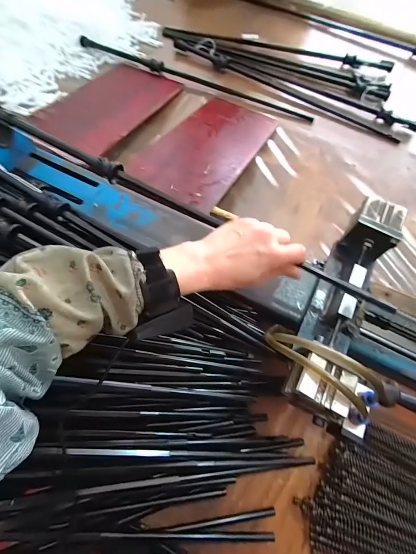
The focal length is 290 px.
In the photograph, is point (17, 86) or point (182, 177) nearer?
point (182, 177)

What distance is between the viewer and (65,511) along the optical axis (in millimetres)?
320

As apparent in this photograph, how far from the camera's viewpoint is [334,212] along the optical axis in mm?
554

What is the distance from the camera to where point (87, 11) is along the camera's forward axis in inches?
28.05

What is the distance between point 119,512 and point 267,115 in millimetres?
763

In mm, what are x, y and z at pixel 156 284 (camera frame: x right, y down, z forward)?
(-48, 7, 264)

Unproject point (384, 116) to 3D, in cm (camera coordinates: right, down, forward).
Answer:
(40.0, -36.4, 64.8)

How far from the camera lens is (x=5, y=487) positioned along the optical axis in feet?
0.967

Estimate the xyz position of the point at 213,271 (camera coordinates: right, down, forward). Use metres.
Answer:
(0.006, -0.006, 0.292)

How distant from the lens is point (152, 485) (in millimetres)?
352

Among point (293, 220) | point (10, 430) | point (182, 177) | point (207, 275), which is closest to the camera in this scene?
point (10, 430)

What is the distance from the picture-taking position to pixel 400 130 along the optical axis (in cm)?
64.1

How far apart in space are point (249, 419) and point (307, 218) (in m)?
0.372

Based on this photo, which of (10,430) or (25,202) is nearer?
(10,430)

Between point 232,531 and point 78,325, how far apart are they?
32.7cm

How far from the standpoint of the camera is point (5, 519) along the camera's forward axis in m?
0.292

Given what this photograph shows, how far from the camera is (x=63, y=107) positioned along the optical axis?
56.1 cm

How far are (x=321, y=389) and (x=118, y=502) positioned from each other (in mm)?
276

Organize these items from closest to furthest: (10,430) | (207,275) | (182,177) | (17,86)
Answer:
1. (10,430)
2. (207,275)
3. (182,177)
4. (17,86)

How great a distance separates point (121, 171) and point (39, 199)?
0.122 metres

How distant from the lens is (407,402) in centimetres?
31.9

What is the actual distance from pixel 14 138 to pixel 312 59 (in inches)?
29.03
